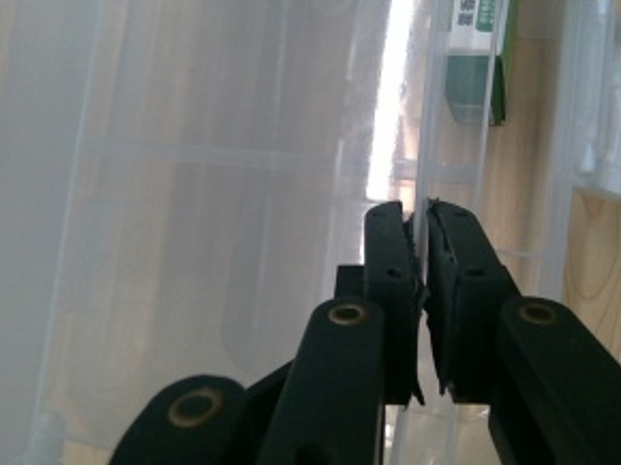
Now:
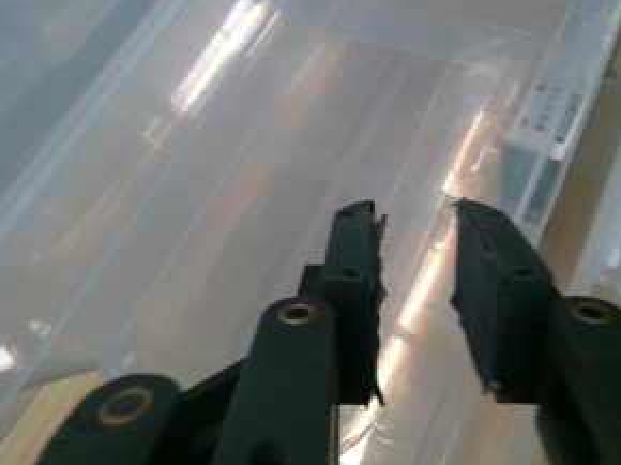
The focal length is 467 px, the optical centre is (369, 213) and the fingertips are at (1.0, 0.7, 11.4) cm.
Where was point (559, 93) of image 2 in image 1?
out of view
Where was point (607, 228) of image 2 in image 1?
[574, 123]
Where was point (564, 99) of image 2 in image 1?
out of view
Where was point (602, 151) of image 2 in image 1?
out of view
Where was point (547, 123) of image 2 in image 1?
[472, 11]
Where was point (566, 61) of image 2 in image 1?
out of view
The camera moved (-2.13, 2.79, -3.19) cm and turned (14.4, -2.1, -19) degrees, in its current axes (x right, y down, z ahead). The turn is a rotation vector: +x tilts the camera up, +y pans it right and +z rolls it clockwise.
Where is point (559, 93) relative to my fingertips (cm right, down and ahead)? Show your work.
Match in image 1: out of view, so can't triangulate
Estimated depth ~ 21.8 cm
Right of the camera ~ 9.0 cm
Down from the camera ~ -5.7 cm
Offset = (right, down, depth) - fingertips = (9.0, -5.7, 21.8) - (1.0, 0.7, 11.4) = (8.0, -6.4, 10.4) cm
Would closing now pinch that exact spot? no
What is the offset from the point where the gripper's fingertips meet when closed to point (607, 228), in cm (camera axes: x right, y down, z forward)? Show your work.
Match in image 1: (574, 123)
Lens distortion: small
Corrected for the turn = (574, 123) rotated by (-14.4, 2.1, 19) degrees = (594, 315)
Disparity in y = 315 - 228 = 87 px
Pixels from centre = 315 - 213 = 102 px
Depth = (focal length * move down - pixels from centre * move ahead) / disparity = (467 * 2.79 - 102 * (-3.19)) / 87 = (1302.93 - (-325.38)) / 87 = 1628.31 / 87 = 18.7 cm
Right of the camera = (x - centre x) * depth / focal length = (607 - 369) * 18.7 / 467 = 9.5 cm
Down from the camera = (y - centre y) * depth / focal length = (228 - 213) * 18.7 / 467 = 0.6 cm
Offset = (right, down, depth) - fingertips = (9.5, 0.6, 18.7) - (1.0, 0.7, 11.4) = (8.5, -0.1, 7.3) cm
Would closing now pinch that exact spot? no
